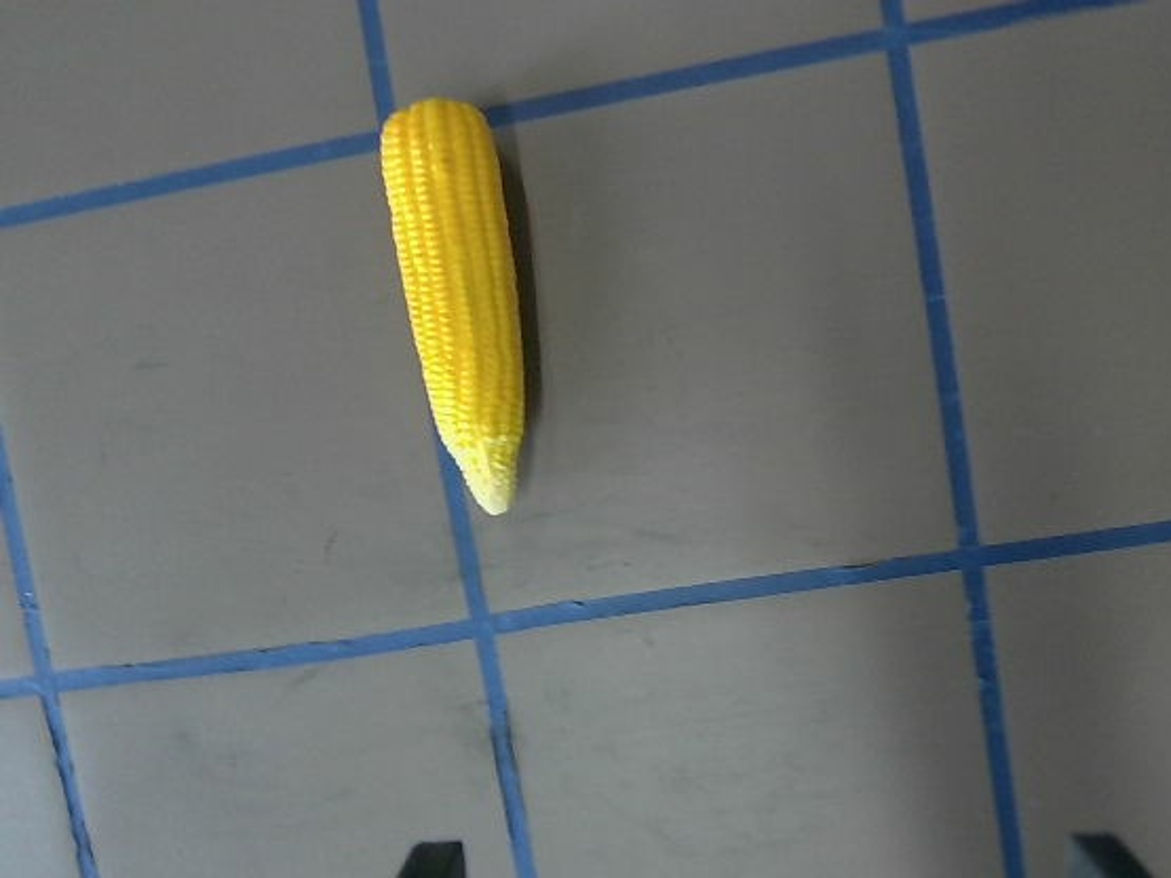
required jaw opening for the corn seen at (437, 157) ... 4.8 cm
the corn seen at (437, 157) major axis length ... 18.7 cm
